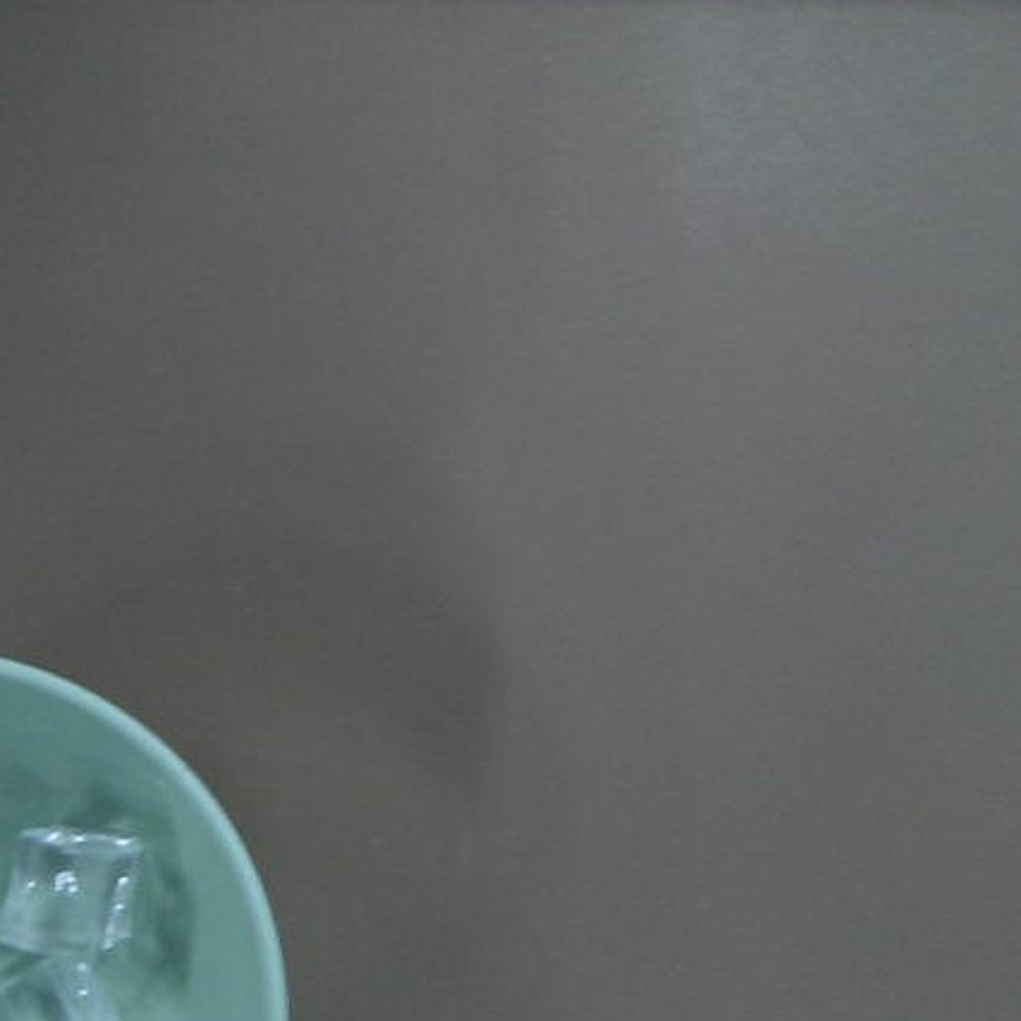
### When the ice at column 72, row 873 is dragged toward the photo's centre, which side of it trails, right or left?
left

### If air were blown at the ice at column 72, row 873 from the photo's middle outward, which way would the ice at column 72, row 873 be pushed, right or left?
left

